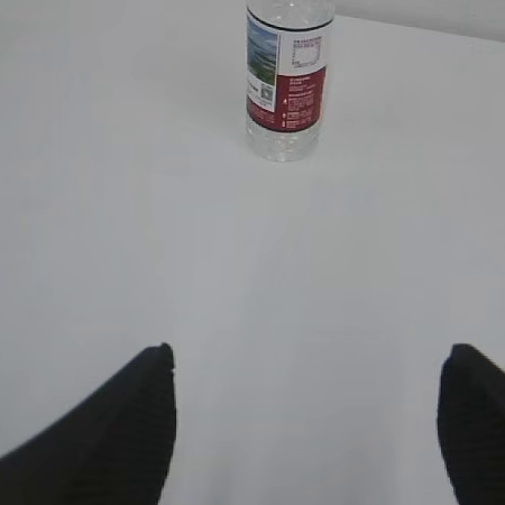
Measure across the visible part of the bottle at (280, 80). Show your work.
Physical span ≈ 5.7 cm
Endpoints: (248, 80), (323, 80)
Span in pixels = 323 − 248 = 75 px
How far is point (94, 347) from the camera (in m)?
0.349
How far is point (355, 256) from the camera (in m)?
0.406
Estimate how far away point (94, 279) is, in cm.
37.8
